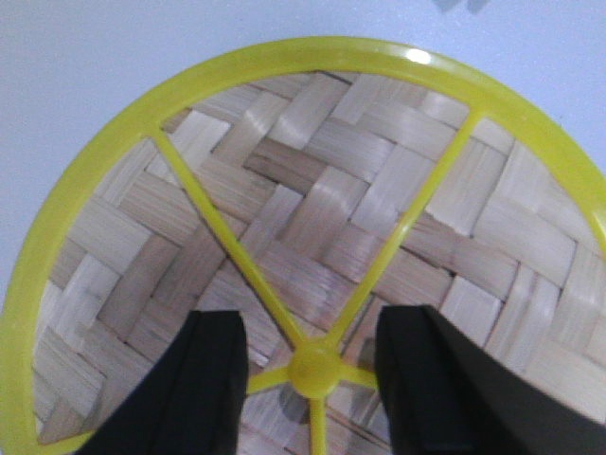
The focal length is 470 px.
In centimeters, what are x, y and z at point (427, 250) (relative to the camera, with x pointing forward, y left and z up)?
(15.1, -4.1, -1.1)

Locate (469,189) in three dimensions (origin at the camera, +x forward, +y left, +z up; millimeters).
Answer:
(159, -58, 9)

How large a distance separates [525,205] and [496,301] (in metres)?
0.036

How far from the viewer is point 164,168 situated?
166 mm

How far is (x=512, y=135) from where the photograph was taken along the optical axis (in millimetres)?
166

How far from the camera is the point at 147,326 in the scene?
0.149 m

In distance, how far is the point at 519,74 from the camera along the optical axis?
29.7cm

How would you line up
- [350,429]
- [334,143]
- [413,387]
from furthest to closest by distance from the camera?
[334,143], [350,429], [413,387]

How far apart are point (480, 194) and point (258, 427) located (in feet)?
0.338

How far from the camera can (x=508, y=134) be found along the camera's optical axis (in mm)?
167

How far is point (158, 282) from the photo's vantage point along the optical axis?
0.153 m

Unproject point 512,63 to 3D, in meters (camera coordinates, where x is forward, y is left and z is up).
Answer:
(0.299, -0.135, 0.097)

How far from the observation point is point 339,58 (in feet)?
0.577

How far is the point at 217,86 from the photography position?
0.577 feet

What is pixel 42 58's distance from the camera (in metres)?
0.309

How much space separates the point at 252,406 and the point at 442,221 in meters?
0.084

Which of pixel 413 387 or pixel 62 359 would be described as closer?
pixel 413 387

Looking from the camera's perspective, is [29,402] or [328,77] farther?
[328,77]

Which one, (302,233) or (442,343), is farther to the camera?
(302,233)

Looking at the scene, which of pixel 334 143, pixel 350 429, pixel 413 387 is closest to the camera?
pixel 413 387

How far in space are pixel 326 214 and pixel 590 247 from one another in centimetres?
8.6

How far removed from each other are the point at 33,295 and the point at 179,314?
0.050 m

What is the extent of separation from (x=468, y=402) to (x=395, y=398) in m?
0.019
